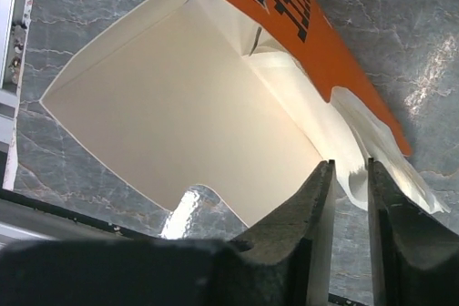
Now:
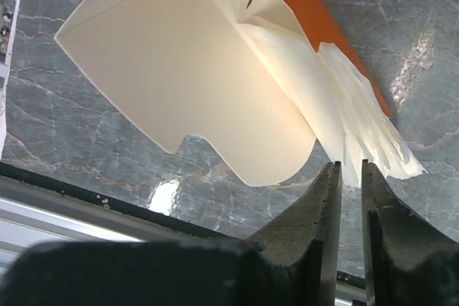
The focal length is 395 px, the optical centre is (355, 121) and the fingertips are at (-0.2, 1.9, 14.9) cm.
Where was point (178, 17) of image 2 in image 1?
[180, 56]
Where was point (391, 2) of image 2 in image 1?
[406, 28]
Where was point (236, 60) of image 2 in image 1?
[242, 91]
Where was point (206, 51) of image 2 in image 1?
[210, 89]
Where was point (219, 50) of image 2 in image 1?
[223, 84]
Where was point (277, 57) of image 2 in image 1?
[286, 86]
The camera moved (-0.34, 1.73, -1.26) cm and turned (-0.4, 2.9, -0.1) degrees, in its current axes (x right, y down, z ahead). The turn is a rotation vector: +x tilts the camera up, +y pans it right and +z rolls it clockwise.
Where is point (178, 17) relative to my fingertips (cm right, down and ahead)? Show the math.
Same point in image 1: (180, 56)
Lens distortion: small
Corrected for the turn = (180, 56) rotated by (0.4, -2.9, 0.1) degrees = (155, 51)
Disparity in y = 51 - 17 = 34 px
Pixels from centre = 51 - 121 = -70 px
Depth = (focal length · move down - pixels from centre · move ahead) / disparity = (395 · 1.73 - (-70) · (-1.26)) / 34 = (683.35 - 88.2) / 34 = 595.15 / 34 = 17.5 cm
Right of the camera = (x - centre x) · depth / focal length = (178 - 355) · 17.5 / 395 = -7.8 cm
Down from the camera = (y - centre y) · depth / focal length = (17 - 121) · 17.5 / 395 = -4.6 cm
From the fingertips = (right, down, depth) - fingertips = (-7.8, -4.6, 17.5) - (-0.2, 1.9, 14.9) = (-7.6, -6.5, 2.6) cm
Between the fingers? no
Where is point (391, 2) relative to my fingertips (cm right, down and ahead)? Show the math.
Same point in image 1: (406, 28)
Lens distortion: small
Corrected for the turn = (406, 28) rotated by (0.4, -2.9, 0.1) degrees = (386, 26)
Disparity in y = 26 - 2 = 24 px
Pixels from centre = 26 - 121 = -95 px
Depth = (focal length · move down - pixels from centre · move ahead) / disparity = (395 · 1.73 - (-95) · (-1.26)) / 24 = (683.35 - 119.7) / 24 = 563.65 / 24 = 23.5 cm
Right of the camera = (x - centre x) · depth / focal length = (391 - 355) · 23.5 / 395 = 2.1 cm
Down from the camera = (y - centre y) · depth / focal length = (2 - 121) · 23.5 / 395 = -7.1 cm
From the fingertips = (right, down, depth) - fingertips = (2.1, -7.1, 23.5) - (-0.2, 1.9, 14.9) = (2.3, -9.0, 8.6) cm
Between the fingers? no
